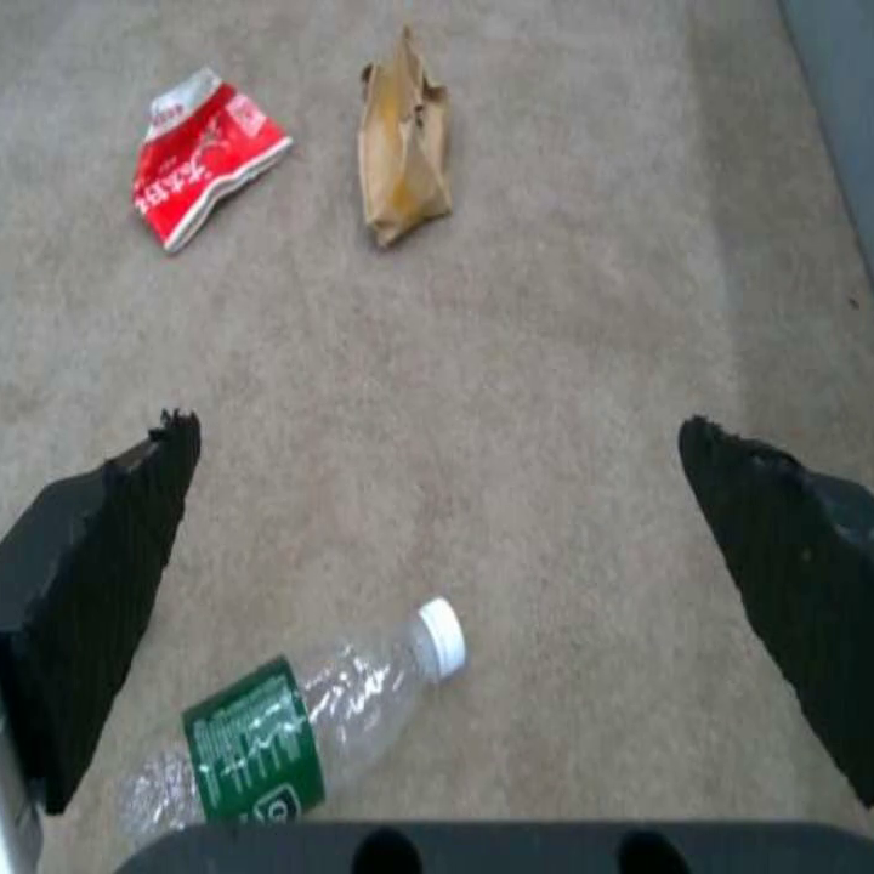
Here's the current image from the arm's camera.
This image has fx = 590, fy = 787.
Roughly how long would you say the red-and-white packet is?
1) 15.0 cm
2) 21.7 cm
1
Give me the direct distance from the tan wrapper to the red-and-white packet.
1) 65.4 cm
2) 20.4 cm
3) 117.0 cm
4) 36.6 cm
2
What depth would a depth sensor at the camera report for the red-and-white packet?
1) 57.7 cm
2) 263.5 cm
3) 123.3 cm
1
